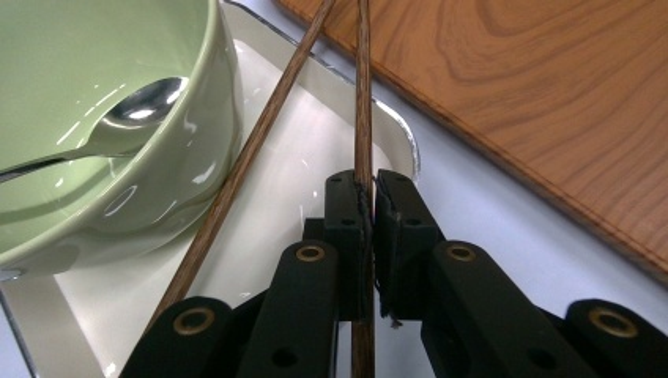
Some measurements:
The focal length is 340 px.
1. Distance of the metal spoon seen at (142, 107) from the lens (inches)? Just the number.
5.2
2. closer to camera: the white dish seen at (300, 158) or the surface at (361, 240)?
surface at (361, 240)
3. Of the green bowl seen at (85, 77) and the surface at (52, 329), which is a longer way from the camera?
green bowl seen at (85, 77)
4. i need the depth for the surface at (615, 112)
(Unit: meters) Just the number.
0.130
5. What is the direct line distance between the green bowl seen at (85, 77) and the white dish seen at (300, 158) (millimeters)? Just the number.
100
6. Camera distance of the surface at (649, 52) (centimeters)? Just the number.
13.6
